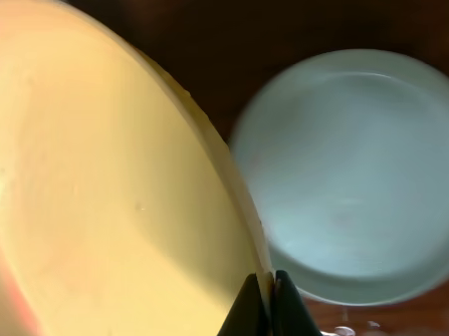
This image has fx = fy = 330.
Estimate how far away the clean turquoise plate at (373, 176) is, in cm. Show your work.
Physical size ≈ 19.3 cm
Edge pixels: (328, 53), (416, 295)
Size in pixels = √((416 - 328)² + (295 - 53)²) = 258 px
Depth = focal length · physical size / size in pixels = 330 · 19.3 / 258 = 24.7 cm
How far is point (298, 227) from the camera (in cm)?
25.8
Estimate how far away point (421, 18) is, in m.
0.241
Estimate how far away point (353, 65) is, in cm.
24.3
